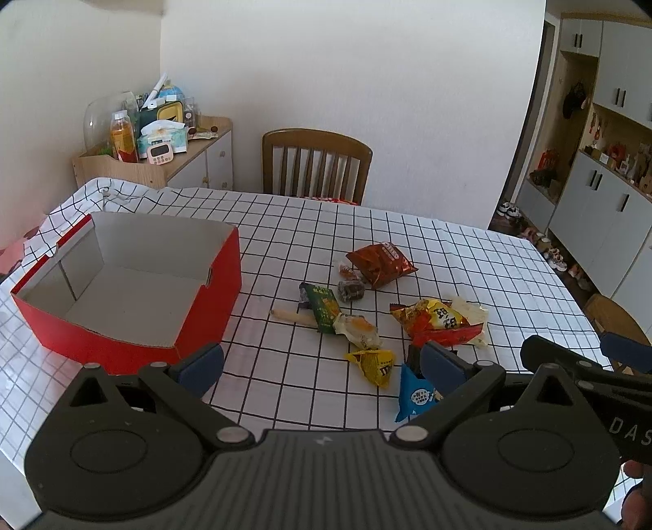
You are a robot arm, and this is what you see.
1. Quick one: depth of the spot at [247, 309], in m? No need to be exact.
About 0.43 metres.
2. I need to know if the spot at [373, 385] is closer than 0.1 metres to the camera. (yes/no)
No.
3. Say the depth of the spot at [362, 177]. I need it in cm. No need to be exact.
About 115 centimetres.
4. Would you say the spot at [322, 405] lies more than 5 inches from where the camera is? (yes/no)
Yes.
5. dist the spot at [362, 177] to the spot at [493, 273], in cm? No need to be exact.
About 72 centimetres.
